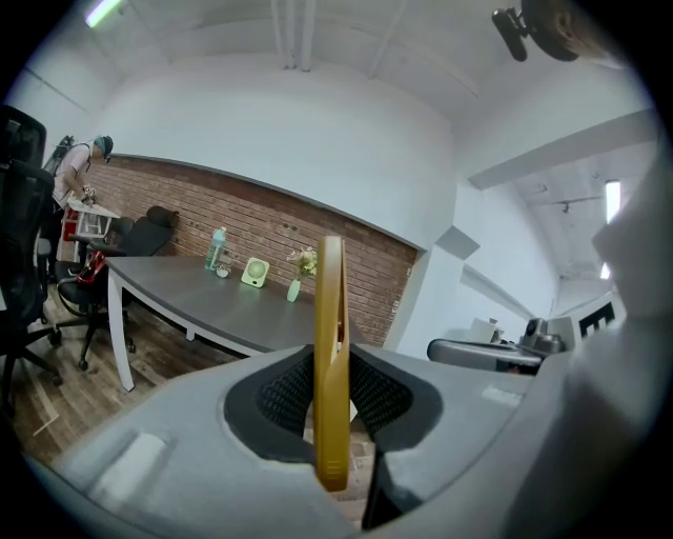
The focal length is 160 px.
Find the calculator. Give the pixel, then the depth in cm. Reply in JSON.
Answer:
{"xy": [330, 357], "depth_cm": 8.9}

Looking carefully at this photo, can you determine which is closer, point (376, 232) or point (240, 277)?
point (240, 277)

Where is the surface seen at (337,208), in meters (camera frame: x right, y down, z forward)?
(0.015, -0.423, 1.101)

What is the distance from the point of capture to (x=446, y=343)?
12.9 cm

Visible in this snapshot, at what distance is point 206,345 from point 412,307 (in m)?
1.784

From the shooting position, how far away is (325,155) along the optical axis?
105.8 cm

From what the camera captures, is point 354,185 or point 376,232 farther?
point 376,232

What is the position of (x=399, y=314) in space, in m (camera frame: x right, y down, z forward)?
(0.567, 0.413, 1.320)

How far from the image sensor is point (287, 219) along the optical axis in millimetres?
1179

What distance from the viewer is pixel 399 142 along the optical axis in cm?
114.3

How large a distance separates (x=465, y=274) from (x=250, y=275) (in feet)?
6.607

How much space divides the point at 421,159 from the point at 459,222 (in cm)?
68.0

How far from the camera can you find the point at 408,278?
1.363 metres

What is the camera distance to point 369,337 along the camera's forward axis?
133.3 centimetres

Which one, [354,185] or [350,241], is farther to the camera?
[350,241]

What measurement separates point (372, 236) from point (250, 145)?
1.224 meters

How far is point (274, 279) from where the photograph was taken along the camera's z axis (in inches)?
46.65

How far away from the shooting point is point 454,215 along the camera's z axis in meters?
1.020
